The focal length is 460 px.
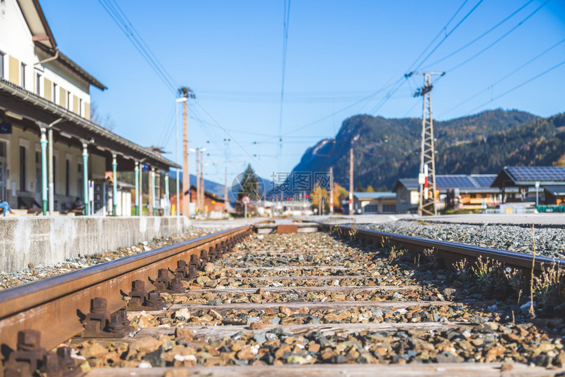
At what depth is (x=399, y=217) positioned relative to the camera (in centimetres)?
3359

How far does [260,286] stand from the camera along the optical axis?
4.70m

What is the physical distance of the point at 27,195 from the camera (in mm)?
17531

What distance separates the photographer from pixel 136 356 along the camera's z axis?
2301mm

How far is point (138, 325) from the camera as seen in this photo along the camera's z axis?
2.94 m

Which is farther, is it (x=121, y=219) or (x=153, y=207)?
(x=153, y=207)

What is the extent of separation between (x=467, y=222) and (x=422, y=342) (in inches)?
610

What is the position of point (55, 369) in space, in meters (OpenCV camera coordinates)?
(-0.93, 0.74, 1.89)

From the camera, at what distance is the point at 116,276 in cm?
349

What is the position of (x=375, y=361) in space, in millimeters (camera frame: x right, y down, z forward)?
(453, 843, 2250)

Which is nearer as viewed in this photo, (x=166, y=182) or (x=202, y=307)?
(x=202, y=307)

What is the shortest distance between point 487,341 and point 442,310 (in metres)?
0.86

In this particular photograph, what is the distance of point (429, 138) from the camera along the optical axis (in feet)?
110

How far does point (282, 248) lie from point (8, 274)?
4.94 meters

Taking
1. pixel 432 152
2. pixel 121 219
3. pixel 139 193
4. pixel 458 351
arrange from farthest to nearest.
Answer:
pixel 432 152, pixel 139 193, pixel 121 219, pixel 458 351

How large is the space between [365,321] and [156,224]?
12.5m

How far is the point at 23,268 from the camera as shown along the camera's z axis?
21.8 feet

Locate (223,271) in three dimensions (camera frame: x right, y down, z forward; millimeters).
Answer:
(-725, 1014, 5637)

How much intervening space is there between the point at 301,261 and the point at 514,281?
3852 millimetres

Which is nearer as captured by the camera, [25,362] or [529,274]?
[25,362]

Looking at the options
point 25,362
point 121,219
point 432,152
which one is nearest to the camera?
point 25,362

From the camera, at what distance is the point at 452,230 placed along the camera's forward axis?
11.7m

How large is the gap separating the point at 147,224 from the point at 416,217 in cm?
2147
